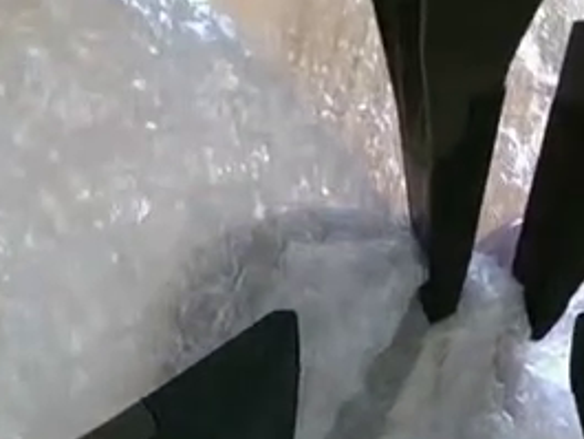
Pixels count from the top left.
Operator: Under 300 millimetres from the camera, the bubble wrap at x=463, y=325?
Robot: Yes
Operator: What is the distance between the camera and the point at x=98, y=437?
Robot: Around 69 millimetres
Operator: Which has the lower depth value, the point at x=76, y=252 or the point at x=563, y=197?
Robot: The point at x=563, y=197
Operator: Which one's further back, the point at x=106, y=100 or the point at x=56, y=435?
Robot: The point at x=106, y=100
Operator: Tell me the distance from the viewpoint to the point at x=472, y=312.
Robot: Around 147 millimetres
